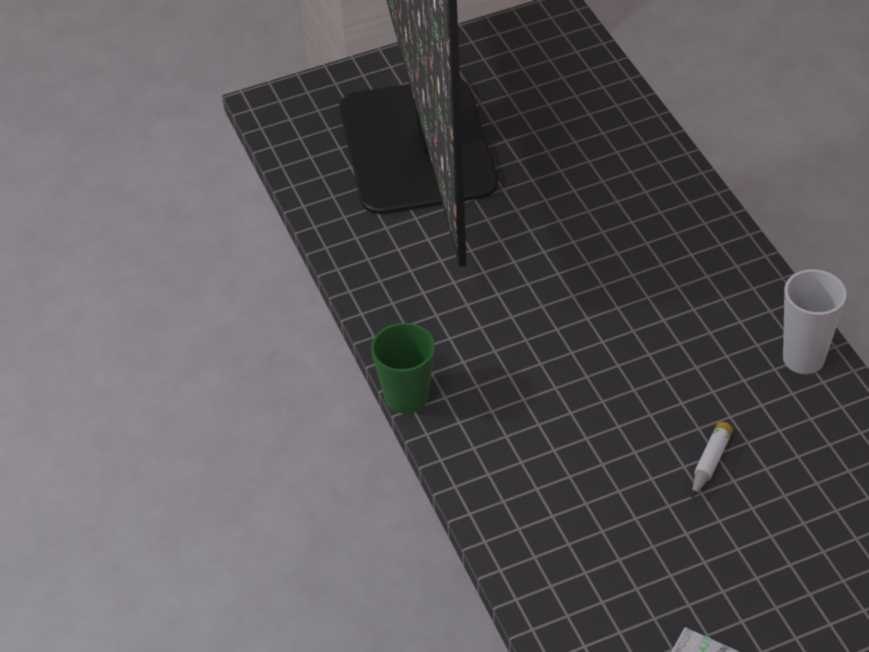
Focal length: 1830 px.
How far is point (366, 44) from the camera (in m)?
3.091
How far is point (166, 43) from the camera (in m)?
3.465
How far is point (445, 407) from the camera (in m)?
2.014
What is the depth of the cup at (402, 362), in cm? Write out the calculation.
Actual span ~ 9.9 cm
Endpoints: (402, 323), (402, 413)
Apparent span = 413 - 323 = 90 px
Distance = focal length * actual span / apparent span = 1830 * 9.9 / 90 = 201.3 cm
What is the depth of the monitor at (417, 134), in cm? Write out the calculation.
Actual span ~ 17.0 cm
Endpoints: (349, 150), (480, 120)
Apparent span = sqrt((480 - 349)**2 + (150 - 120)**2) = 134 px
Distance = focal length * actual span / apparent span = 1830 * 17.0 / 134 = 232.2 cm
